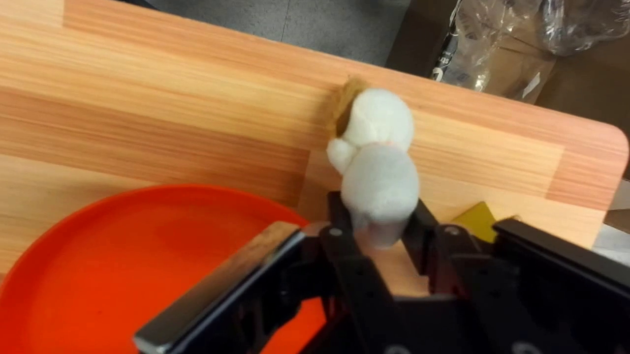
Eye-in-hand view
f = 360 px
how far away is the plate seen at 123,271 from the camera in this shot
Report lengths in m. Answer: It's roughly 0.177m from the lens.
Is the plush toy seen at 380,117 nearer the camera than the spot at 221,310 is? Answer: nope
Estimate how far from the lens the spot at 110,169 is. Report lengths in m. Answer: Roughly 0.174m.
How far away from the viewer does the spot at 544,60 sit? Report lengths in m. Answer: 0.789m from the camera.
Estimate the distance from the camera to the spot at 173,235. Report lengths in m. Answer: Looks like 0.176m.
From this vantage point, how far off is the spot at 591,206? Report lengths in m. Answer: I'd estimate 0.208m.
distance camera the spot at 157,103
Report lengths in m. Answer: It's 0.169m away.
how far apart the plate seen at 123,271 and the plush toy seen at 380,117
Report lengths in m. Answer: My estimate is 0.144m.
